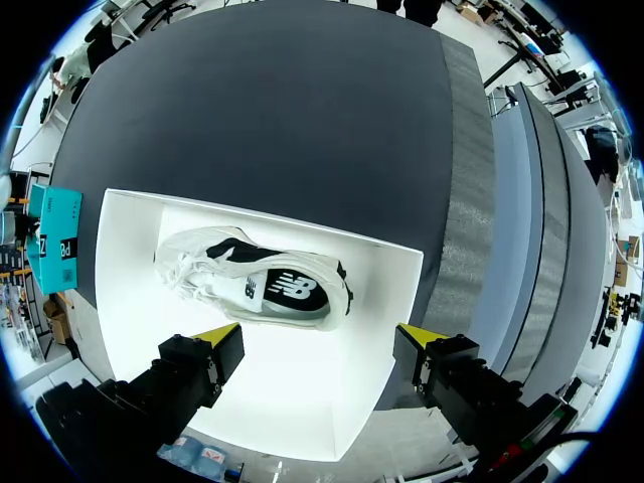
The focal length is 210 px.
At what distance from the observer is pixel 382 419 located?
330 millimetres

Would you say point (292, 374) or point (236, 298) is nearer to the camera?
point (236, 298)

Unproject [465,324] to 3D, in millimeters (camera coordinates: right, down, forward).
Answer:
(282, 151, 322)

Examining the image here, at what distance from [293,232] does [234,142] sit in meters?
0.182

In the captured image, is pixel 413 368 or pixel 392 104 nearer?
pixel 413 368

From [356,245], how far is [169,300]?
34.0 centimetres

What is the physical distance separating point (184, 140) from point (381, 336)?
0.439m

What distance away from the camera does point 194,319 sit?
12.09 inches

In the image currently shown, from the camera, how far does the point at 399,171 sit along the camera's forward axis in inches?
12.01

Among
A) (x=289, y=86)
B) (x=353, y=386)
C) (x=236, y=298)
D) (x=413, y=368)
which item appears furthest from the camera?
(x=289, y=86)

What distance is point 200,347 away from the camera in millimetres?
68

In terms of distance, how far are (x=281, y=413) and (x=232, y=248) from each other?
289 mm

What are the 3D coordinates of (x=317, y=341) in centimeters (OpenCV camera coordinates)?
(-0.4, 14.9, 31.1)

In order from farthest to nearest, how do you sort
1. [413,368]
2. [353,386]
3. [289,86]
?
[289,86] → [353,386] → [413,368]

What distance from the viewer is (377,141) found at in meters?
0.302

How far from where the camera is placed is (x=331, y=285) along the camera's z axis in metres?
0.209

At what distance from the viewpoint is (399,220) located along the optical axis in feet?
1.014

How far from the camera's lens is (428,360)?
6.7 centimetres

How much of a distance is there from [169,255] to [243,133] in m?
0.222

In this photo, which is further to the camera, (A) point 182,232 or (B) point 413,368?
(A) point 182,232

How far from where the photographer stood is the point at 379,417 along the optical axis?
0.330 m

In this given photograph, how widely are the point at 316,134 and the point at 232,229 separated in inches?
7.66

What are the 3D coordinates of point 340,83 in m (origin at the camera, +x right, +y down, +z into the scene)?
(0.037, -0.294, 0.297)
